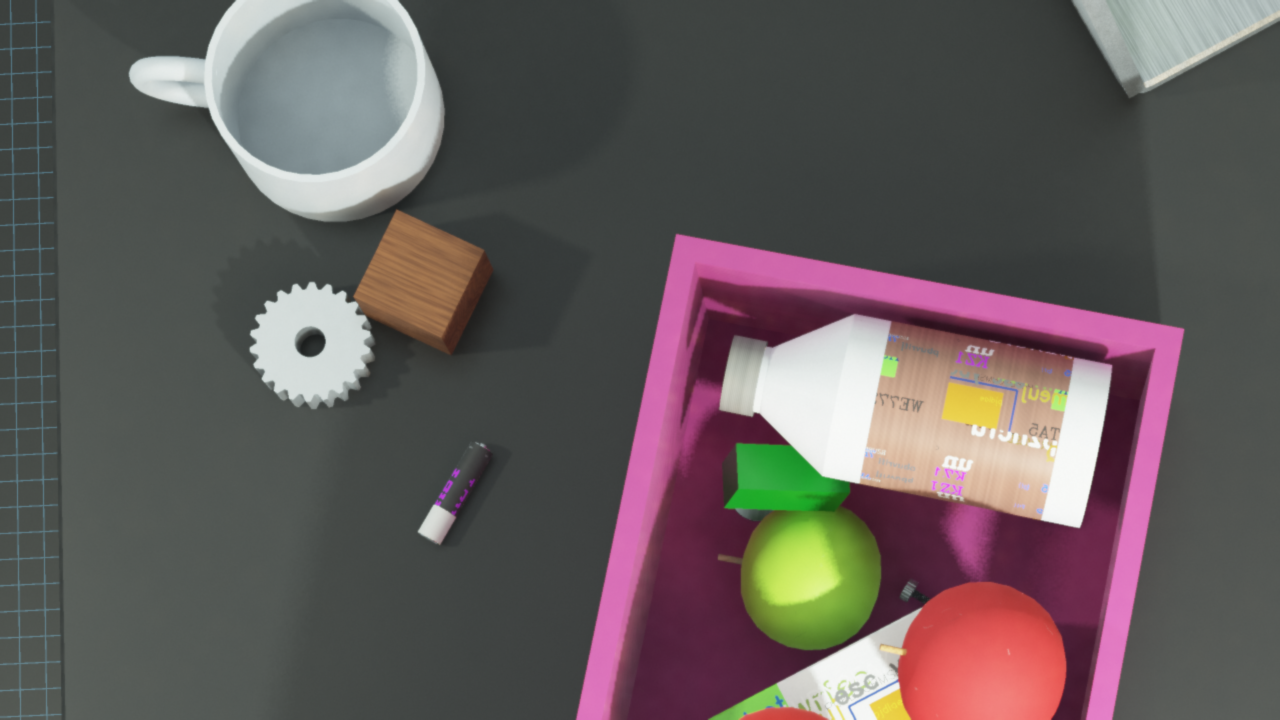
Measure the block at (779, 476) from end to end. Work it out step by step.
True size ≈ 4.6 cm
Edge pixels: (723, 475), (840, 479)
Apparent size = √((840 - 723)² + (479 - 475)²) = 117 px
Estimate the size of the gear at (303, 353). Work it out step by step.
True size ≈ 5.0 cm
Edge pixels: (266, 384), (359, 307)
Apparent size = √((359 - 266)² + (384 - 307)²) = 121 px
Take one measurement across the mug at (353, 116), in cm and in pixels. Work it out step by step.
True size ≈ 10.9 cm
Edge pixels: (227, 11), (424, 175)
Apparent size = √((424 - 227)² + (175 - 11)²) = 256 px
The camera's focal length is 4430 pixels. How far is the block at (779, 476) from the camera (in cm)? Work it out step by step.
Depth = focal length · true size / apparent size = 4430 · 4.6 / 117 = 174.2 cm
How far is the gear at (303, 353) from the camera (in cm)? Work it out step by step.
Depth = focal length · true size / apparent size = 4430 · 5.0 / 121 = 183.1 cm
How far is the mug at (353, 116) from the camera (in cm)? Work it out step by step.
Depth = focal length · true size / apparent size = 4430 · 10.9 / 256 = 188.6 cm
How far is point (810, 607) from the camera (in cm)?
176.1
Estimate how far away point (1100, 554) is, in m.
1.814
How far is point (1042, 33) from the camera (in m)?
1.858
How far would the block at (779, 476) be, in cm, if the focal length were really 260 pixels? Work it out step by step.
Depth = focal length · true size / apparent size = 260 · 4.6 / 117 = 10.2 cm
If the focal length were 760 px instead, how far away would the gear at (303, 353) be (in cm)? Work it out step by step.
Depth = focal length · true size / apparent size = 760 · 5.0 / 121 = 31.4 cm
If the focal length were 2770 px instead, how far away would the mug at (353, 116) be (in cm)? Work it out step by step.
Depth = focal length · true size / apparent size = 2770 · 10.9 / 256 = 117.9 cm
